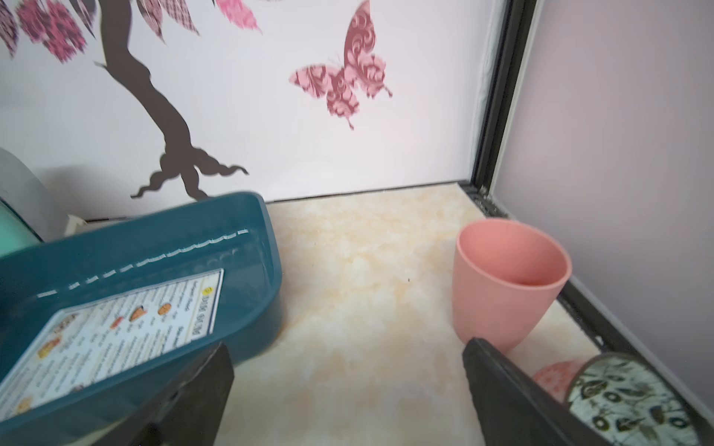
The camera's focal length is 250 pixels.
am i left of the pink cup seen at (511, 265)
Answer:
Yes
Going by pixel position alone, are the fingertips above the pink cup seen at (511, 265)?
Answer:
No
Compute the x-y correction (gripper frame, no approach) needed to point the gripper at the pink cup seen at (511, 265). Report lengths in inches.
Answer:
right: 6.0, down: 2.3
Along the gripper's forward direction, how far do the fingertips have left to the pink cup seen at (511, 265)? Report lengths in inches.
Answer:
5.1
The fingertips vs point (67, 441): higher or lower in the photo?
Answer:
Higher
